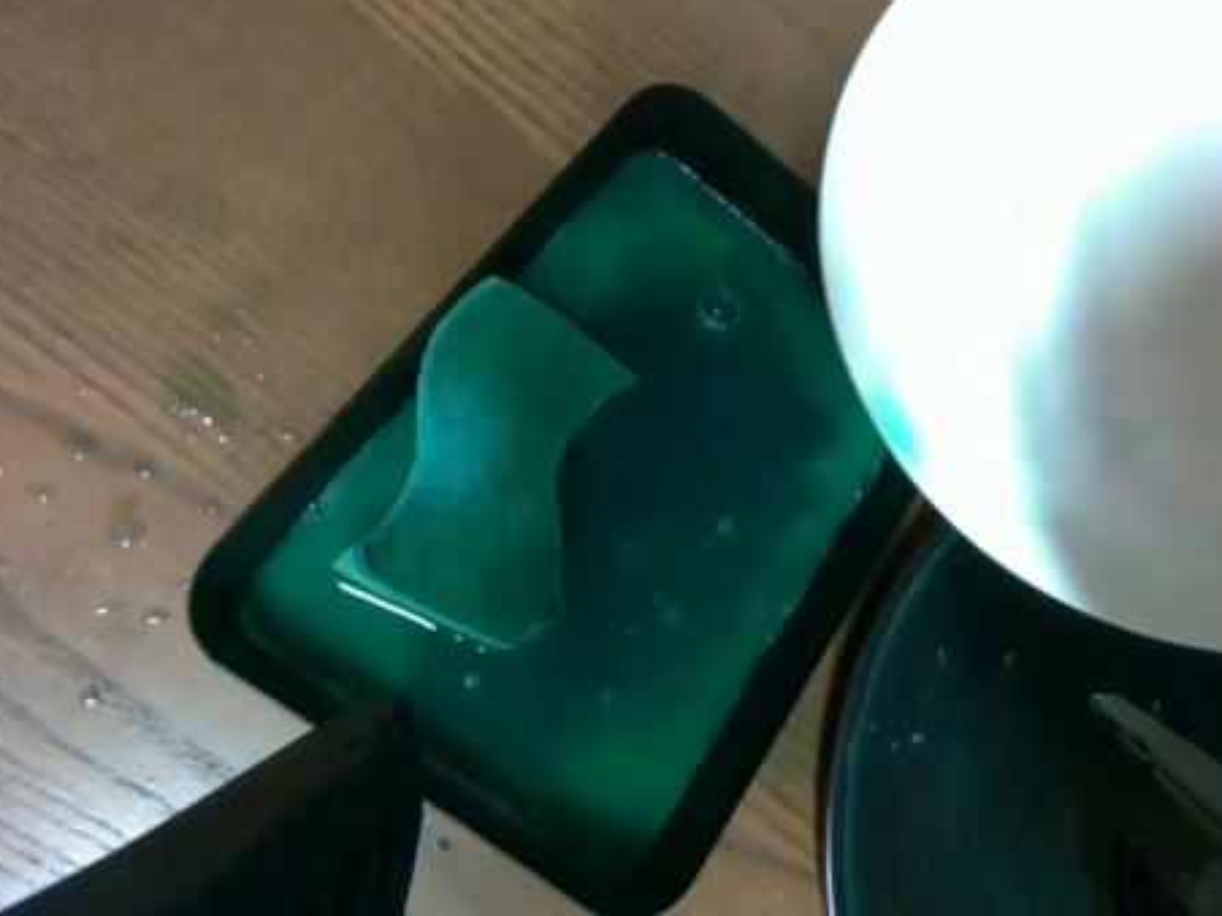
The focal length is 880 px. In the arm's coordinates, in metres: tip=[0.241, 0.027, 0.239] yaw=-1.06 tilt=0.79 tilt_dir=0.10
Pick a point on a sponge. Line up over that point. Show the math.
Sponge: at (453, 559)
Spot straight below the gripper: (482, 678)
Error right in the image: about -0.016 m
Error up in the image: about 0.039 m
Image right, in the arm's axes = (cos(yaw), sin(yaw)) = (cos(-1.06), sin(-1.06)) = (0.489, -0.872)
Image up, in the arm's axes = (-sin(yaw), cos(yaw)) = (0.872, 0.489)
Move = error right * image right + error up * image up = -0.016 * (0.489, -0.872) + 0.039 * (0.872, 0.489) = (0.026, 0.033) m
New position = tip + move = (0.241, 0.027) + (0.026, 0.033) = (0.267, 0.060) m
Length of the move = sqrt(0.026^2 + 0.033^2) = 0.042 m
Lined up to begin with (within 0.02 m)? 0.042 >= 0.02, so no
